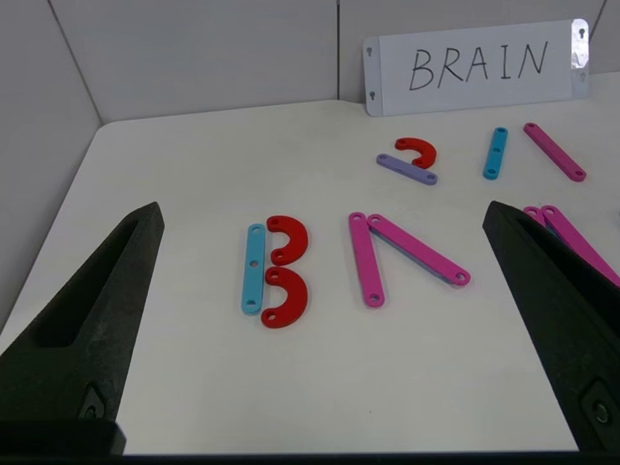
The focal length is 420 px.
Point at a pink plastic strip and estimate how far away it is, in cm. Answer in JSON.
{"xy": [440, 265], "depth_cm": 41.5}
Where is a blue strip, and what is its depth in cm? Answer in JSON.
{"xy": [254, 265], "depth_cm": 44.0}
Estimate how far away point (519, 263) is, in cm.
10.2
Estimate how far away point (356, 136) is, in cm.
59.3
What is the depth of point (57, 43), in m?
0.581
